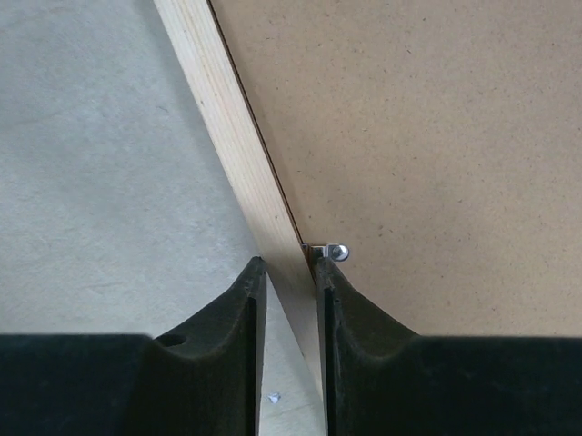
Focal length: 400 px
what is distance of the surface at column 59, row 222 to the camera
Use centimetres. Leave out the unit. 16.4
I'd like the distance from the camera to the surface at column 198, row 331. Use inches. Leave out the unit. 3.1
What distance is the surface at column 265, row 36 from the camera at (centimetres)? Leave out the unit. 13.7
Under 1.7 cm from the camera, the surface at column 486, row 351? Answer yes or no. No
